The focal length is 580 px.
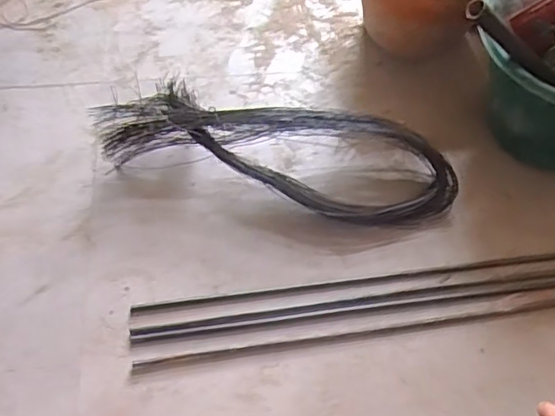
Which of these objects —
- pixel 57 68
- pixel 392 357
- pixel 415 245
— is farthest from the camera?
pixel 57 68

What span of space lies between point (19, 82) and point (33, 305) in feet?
1.196

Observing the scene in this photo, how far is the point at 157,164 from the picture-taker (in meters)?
0.793

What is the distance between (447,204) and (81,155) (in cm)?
49.0

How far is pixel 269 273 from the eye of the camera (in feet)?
2.349

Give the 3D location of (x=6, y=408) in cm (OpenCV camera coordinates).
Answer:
(-28.7, 21.2, 62.6)

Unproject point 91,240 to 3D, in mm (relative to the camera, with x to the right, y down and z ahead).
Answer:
(-230, 40, 727)

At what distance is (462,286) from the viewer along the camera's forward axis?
69.7 cm

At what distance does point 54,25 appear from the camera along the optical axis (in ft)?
3.036

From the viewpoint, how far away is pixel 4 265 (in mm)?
706

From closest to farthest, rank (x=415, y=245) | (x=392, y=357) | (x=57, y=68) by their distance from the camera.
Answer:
1. (x=392, y=357)
2. (x=415, y=245)
3. (x=57, y=68)

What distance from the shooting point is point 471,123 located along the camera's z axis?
849 mm

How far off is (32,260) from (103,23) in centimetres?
41.6

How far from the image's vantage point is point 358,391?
63.1 cm

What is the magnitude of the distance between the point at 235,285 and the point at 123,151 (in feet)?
0.759

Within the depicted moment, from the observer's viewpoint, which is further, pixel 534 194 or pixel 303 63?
pixel 303 63

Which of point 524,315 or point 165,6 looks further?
point 165,6

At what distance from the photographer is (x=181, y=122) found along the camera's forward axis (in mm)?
743

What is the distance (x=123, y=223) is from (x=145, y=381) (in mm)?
205

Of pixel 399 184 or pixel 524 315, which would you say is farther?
pixel 399 184

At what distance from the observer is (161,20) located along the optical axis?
3.068ft

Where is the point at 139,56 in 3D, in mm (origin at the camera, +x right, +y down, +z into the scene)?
(-210, -231, 896)

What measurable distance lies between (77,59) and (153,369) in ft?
1.641
